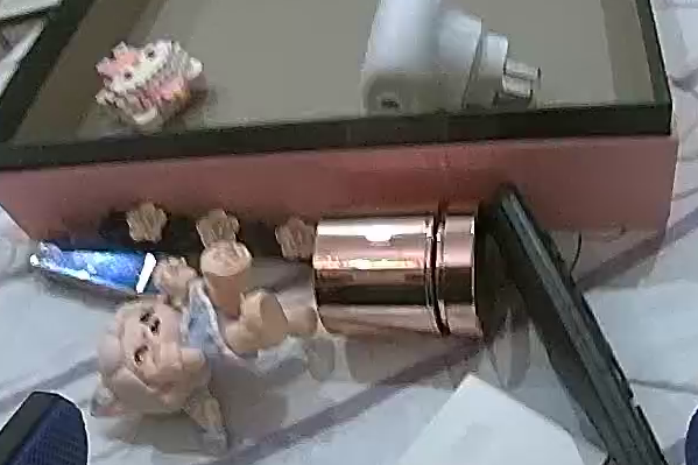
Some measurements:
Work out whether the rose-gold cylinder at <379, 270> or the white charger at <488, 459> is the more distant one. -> The rose-gold cylinder
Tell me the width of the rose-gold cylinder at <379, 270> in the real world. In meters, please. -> 0.036 metres
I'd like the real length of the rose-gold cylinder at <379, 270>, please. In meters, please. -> 0.052 metres
